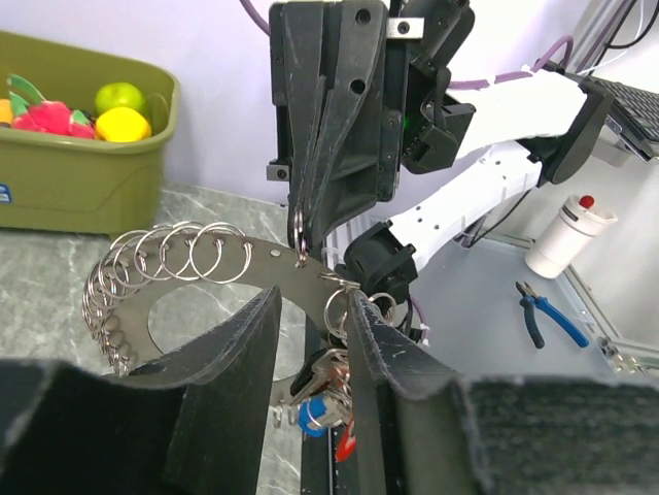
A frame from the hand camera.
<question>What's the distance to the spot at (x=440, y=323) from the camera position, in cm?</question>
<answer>Approx. 62.9 cm</answer>
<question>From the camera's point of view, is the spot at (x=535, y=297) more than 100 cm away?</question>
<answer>No</answer>
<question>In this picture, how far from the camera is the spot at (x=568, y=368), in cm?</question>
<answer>Approx. 63.8 cm</answer>
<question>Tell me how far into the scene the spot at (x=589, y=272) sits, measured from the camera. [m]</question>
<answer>Approx. 1.083 m</answer>
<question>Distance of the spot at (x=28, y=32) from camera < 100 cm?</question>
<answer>Yes</answer>
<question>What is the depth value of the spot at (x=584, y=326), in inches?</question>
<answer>Approx. 29.2 in</answer>
